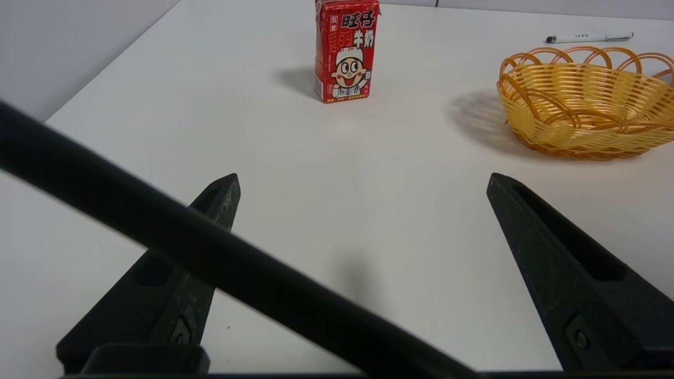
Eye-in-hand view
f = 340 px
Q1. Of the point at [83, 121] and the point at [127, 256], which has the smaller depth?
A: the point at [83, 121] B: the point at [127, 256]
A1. B

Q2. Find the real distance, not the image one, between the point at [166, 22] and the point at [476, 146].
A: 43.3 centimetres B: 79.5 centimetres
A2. A

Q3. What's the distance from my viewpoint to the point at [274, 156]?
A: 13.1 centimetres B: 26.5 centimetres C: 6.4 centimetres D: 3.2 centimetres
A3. B

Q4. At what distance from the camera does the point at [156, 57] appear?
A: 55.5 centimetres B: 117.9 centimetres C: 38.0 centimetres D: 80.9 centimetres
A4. C

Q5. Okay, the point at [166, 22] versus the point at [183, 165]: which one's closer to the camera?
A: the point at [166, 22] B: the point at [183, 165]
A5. B

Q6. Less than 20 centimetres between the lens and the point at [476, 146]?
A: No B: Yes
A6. A

